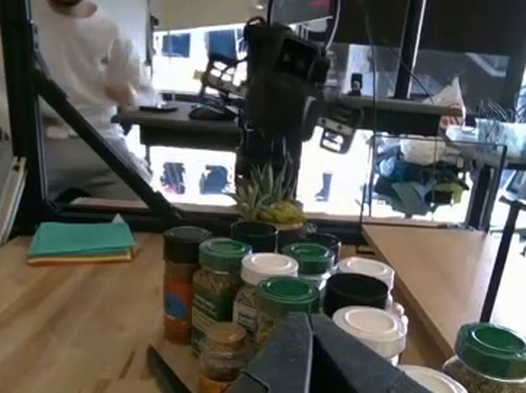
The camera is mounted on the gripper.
Q1. Follow the gripper's pointing line: does it get within 3.8 cm of the white-capped jar at <266, 266>? (Y/N)
A1. N.

Q2. Along the tool's pointing axis, how far past the tip is the orange jar at <186, 237>? Round it. Use a full sentence.
A2. The approach depth from the fingertips to the orange jar at <186, 237> is about 30 cm.

Q3. Relative to the gripper, how far over to the left or right is the orange jar at <186, 237>? Round it. Use a full sentence.
A3. Lining my fingers up with the orange jar at <186, 237> takes a sideways move of 8 cm left.

Q4. If the gripper moves 10 cm in the direction it points, is it still short of the white-capped jar at <266, 266>, or not? (Y/N)
A4. Y.

